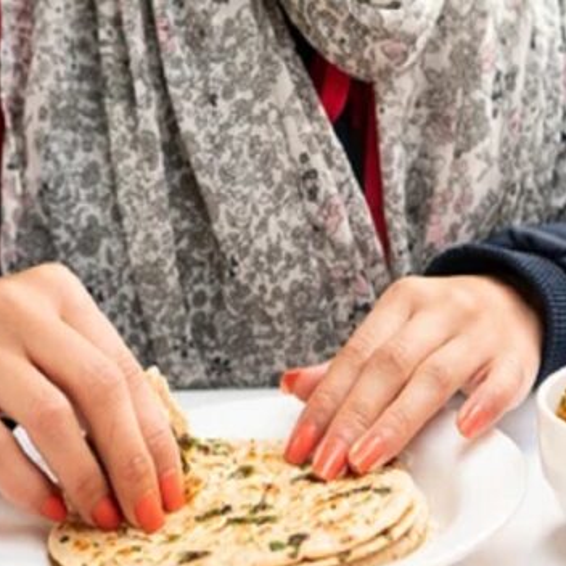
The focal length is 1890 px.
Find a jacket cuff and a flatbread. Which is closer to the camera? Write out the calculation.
Jacket cuff: pixel (537, 291), depth ~ 105.7 cm
Flatbread: pixel (246, 528), depth ~ 83.0 cm
Compare the depths: 83.0 < 105.7
Closer: flatbread
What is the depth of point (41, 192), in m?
1.196
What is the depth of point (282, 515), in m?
0.841
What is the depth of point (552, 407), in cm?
85.6
